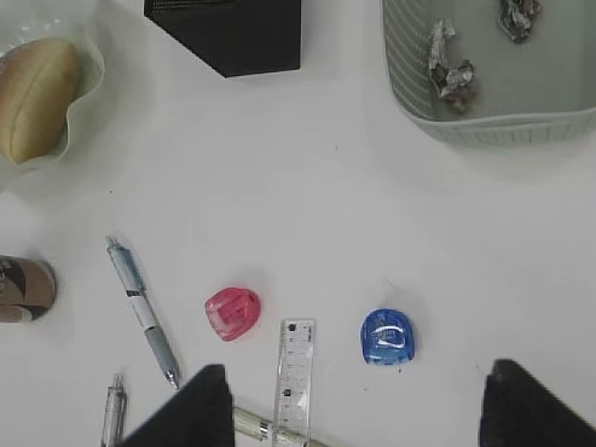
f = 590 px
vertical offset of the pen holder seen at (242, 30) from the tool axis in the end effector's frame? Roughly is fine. Shift 4 centimetres up.
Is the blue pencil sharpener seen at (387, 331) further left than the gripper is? No.
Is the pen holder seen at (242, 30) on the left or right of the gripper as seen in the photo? Left, no doubt.
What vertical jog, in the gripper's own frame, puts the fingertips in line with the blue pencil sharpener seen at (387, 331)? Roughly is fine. Go 15 centimetres down.
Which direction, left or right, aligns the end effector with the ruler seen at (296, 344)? It's left for the ruler seen at (296, 344).
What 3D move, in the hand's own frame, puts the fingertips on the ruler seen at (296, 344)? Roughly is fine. It's 4 centimetres left, 18 centimetres down and 29 centimetres forward in the gripper's frame.
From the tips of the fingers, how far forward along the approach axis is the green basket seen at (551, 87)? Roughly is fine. Approximately 33 centimetres.
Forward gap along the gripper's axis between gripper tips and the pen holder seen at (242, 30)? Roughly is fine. That'd be 36 centimetres.
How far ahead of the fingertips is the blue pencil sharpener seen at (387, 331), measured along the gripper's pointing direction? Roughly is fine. Roughly 26 centimetres.
